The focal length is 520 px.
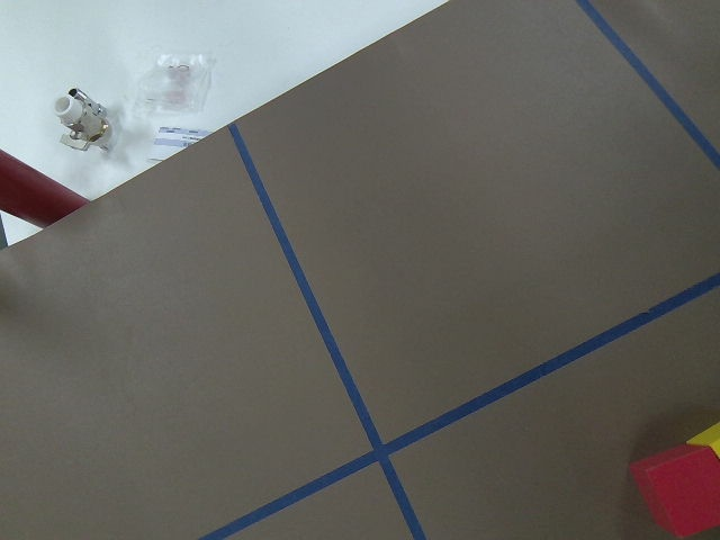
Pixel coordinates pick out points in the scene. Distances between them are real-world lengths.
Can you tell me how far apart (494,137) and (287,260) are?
0.249 metres

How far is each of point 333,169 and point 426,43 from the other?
0.588ft

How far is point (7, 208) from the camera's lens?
61.3 cm

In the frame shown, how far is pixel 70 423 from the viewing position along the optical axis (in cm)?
55.1

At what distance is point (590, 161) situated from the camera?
1.672 ft

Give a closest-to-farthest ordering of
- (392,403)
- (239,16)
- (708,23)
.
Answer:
(392,403)
(708,23)
(239,16)

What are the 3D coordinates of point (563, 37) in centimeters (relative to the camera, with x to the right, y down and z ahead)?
(21.5, -24.8, 55.2)

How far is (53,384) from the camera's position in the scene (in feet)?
1.861

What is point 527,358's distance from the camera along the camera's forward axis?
0.473 meters

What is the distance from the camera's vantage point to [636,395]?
1.465 feet

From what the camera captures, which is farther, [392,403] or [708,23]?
[708,23]

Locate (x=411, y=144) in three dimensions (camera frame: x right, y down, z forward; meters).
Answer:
(0.054, -0.136, 0.555)

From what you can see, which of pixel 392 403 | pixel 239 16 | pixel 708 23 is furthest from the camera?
pixel 239 16

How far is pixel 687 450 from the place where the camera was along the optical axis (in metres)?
0.392

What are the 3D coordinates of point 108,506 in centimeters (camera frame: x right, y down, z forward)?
(-25.0, 23.3, 51.8)

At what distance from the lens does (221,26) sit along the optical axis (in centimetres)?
77.3

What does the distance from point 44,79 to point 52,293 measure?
420mm

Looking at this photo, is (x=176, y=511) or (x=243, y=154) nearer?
(x=176, y=511)

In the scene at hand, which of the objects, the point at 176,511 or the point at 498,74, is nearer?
the point at 176,511

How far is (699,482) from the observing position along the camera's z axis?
1.229 feet

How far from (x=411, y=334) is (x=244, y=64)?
18.96 inches

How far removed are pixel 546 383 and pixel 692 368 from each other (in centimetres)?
12.0

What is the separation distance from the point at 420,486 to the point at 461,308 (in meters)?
0.165
